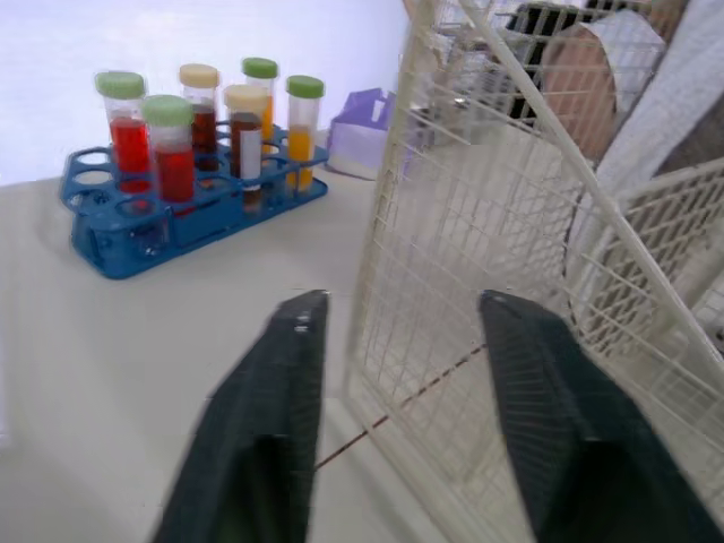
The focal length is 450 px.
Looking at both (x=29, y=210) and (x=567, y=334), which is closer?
(x=567, y=334)

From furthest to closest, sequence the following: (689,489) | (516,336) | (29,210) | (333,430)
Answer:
(29,210) > (333,430) > (516,336) > (689,489)

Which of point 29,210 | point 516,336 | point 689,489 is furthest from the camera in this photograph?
point 29,210

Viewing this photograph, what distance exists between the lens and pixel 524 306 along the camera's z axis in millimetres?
82

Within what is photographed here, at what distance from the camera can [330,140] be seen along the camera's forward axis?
51.4 cm

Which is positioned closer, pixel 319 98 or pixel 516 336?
pixel 516 336

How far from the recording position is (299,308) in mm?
83

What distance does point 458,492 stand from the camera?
0.781 ft

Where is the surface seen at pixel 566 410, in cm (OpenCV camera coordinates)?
(2.8, 1.9, 6.0)

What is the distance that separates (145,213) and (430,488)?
0.900 ft

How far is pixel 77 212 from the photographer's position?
323 millimetres

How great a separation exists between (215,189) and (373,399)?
8.85 inches

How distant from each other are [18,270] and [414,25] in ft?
1.11

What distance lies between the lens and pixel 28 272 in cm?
32.7

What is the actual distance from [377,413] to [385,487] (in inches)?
1.70

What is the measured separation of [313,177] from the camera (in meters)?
0.52

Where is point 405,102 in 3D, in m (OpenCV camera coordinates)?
(0.015, -0.059, 0.156)

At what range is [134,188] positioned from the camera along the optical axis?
1.189ft

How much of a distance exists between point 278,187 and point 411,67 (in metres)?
0.30

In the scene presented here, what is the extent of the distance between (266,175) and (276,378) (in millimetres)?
367

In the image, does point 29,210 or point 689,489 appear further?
point 29,210

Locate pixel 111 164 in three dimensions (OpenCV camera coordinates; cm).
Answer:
(-21.5, -9.1, 37.6)

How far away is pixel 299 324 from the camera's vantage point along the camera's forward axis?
0.251ft
